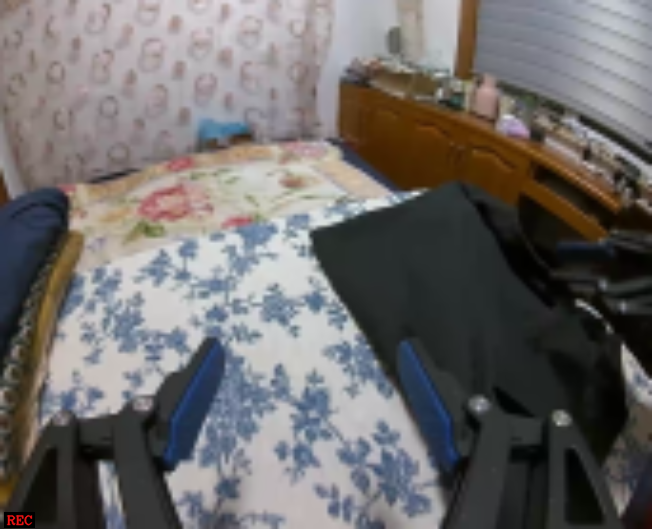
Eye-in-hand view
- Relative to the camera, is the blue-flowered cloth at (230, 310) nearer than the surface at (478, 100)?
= Yes
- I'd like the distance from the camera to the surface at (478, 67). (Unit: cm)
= 140.6
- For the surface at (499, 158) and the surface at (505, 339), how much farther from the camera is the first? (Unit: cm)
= 89.9
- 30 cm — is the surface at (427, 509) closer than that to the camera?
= Yes
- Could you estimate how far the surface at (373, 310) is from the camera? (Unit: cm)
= 24.2
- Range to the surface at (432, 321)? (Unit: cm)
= 23.3
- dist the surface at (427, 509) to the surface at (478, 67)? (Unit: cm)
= 203.3
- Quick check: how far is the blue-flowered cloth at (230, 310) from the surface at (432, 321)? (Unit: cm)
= 16.1
